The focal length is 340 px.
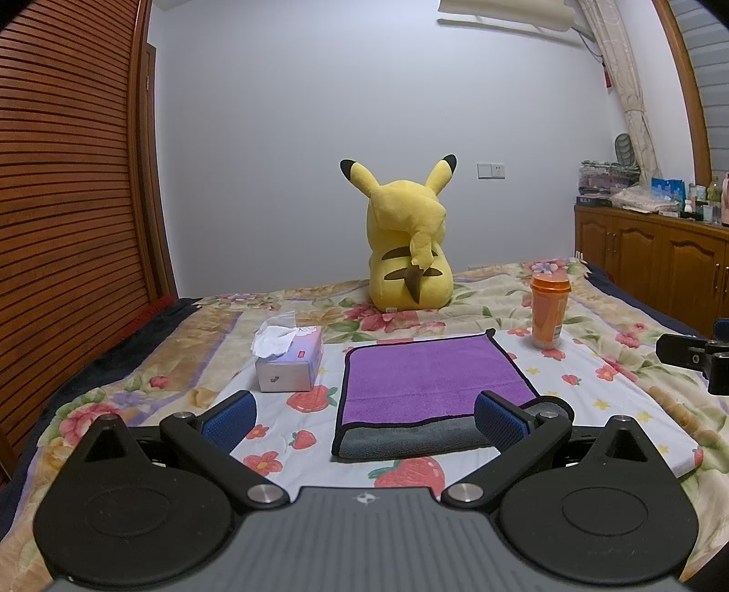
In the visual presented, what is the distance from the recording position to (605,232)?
1.54 metres

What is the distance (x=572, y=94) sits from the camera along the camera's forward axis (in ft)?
5.06

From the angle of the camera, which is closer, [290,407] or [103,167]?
[290,407]

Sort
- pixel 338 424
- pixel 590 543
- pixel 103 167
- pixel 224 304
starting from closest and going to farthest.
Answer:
pixel 590 543, pixel 338 424, pixel 103 167, pixel 224 304

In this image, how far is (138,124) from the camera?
0.74 metres

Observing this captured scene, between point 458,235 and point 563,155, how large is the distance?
903mm

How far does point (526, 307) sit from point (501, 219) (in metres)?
1.18

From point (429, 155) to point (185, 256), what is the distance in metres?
1.57

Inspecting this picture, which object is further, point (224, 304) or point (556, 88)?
point (556, 88)

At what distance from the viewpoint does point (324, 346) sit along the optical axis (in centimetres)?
71.1

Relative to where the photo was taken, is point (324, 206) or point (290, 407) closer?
point (290, 407)

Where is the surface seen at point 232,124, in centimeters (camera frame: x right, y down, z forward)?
(-78.1, -109.3, 161.0)

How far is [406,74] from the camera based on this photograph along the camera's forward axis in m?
1.55

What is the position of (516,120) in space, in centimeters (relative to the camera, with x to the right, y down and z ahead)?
(88.3, -116.0, 163.8)

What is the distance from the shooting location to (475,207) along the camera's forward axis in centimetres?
182.9

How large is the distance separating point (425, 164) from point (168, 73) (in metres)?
1.75

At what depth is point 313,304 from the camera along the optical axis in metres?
1.06

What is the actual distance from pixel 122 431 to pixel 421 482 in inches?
12.81

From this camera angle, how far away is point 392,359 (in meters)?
0.62

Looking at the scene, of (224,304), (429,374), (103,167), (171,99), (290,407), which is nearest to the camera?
(290,407)

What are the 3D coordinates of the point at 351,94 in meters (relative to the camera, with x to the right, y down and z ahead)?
(-0.098, -1.222, 1.591)

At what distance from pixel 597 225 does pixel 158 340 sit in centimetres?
213.7

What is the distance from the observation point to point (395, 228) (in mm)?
858
